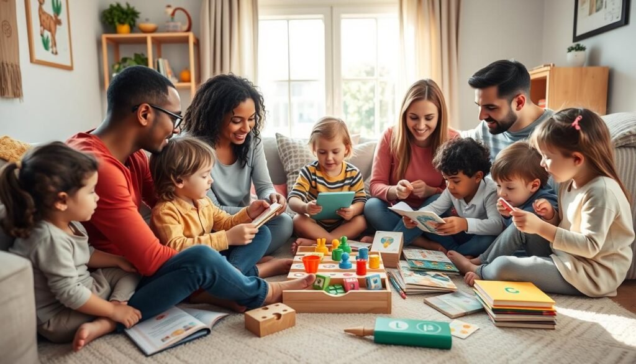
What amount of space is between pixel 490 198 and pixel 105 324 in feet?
5.05

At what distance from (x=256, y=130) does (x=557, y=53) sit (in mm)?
2991

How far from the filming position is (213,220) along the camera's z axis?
180 centimetres

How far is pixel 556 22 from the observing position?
12.6 ft

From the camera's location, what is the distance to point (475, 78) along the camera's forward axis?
2135 mm

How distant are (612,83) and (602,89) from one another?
7cm

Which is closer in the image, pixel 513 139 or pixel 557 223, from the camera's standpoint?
pixel 557 223

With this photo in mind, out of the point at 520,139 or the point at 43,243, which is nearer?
the point at 43,243

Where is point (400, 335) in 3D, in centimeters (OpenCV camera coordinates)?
(23, 43, 126)

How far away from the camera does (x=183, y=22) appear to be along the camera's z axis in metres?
4.14

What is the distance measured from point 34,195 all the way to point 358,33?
355cm

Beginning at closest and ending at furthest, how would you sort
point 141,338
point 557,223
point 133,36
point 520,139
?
point 141,338 → point 557,223 → point 520,139 → point 133,36

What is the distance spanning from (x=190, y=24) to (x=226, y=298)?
127 inches

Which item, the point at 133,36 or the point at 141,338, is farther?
the point at 133,36

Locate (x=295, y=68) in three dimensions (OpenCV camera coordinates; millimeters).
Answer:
(-209, -1072, 4289)

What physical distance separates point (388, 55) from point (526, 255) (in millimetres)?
2881

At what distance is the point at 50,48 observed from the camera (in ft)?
11.1

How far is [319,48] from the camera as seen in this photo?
4238mm

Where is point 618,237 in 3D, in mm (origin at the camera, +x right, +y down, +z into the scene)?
(1026, 189, 1543)

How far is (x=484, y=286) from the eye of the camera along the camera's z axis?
4.95 feet

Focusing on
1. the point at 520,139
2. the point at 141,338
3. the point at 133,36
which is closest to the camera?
the point at 141,338

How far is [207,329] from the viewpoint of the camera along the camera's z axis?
1.36 metres

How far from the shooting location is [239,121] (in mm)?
1946
